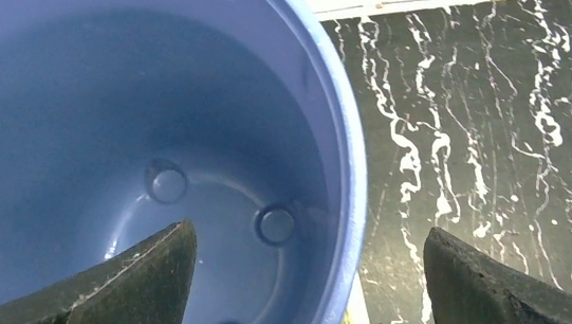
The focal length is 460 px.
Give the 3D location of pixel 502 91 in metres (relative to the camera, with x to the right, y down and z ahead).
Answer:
(0.258, -0.084, 0.529)

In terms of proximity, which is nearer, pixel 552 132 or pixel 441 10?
pixel 552 132

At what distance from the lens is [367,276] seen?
18.70 inches

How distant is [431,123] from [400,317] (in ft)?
0.723

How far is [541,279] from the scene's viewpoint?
1.509ft

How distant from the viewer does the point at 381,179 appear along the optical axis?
50.7cm

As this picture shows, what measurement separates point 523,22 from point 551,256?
289mm

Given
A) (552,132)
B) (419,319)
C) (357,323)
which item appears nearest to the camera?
(357,323)

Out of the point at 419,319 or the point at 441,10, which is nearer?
the point at 419,319

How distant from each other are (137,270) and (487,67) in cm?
53.6

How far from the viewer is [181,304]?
135mm

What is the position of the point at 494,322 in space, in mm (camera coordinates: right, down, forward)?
(41, 31, 86)

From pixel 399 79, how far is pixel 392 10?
99mm

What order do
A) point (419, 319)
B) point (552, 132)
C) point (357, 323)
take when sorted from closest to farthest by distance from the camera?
point (357, 323) < point (419, 319) < point (552, 132)

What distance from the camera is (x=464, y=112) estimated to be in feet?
1.721

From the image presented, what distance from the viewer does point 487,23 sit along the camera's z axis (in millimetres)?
560

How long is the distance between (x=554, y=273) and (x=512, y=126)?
0.169 meters

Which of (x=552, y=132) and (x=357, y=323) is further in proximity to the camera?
(x=552, y=132)

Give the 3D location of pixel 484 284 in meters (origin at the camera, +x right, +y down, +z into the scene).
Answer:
(0.041, 0.025, 0.092)

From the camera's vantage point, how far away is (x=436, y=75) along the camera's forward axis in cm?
54.2

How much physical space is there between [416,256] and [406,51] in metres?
0.249

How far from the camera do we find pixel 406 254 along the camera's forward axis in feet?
1.572

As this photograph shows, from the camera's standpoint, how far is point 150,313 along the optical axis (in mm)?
111
